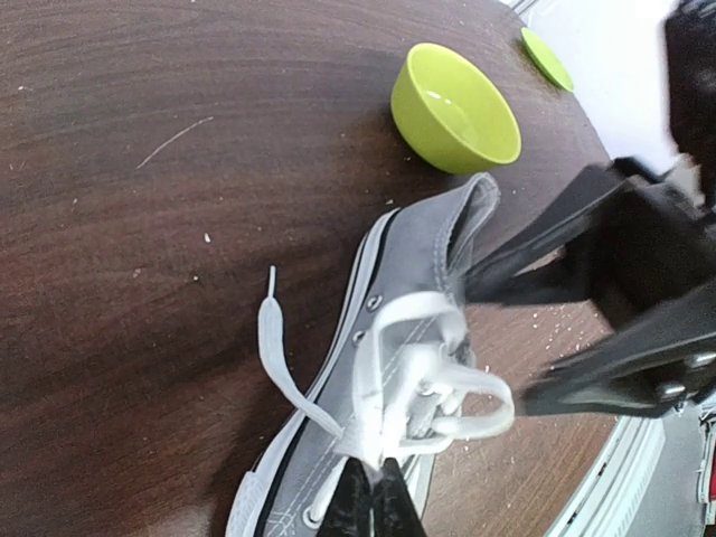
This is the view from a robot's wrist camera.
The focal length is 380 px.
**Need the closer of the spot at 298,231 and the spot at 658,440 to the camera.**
The spot at 298,231

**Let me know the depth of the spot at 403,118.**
24.3 centimetres

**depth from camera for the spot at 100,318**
13.6 centimetres

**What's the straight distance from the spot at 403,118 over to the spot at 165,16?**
18.8 centimetres

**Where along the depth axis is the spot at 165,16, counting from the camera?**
19.3 centimetres

